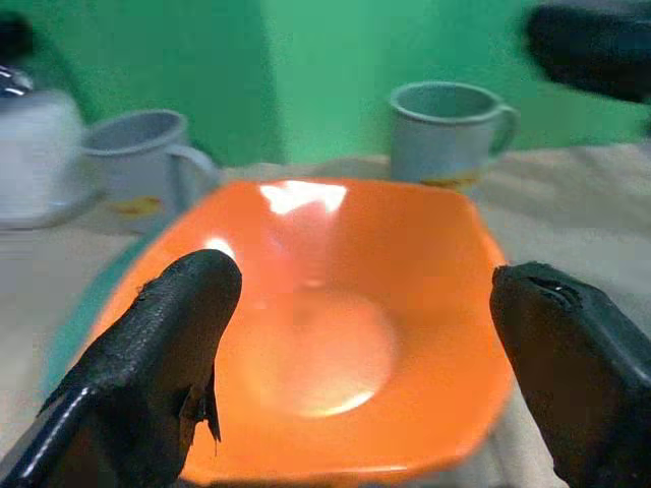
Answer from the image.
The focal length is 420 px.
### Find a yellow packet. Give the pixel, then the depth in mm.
Not visible.

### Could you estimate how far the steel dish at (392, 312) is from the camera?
Not in frame.

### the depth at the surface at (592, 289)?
About 76 mm.

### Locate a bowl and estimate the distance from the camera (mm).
(336, 324), 245 mm

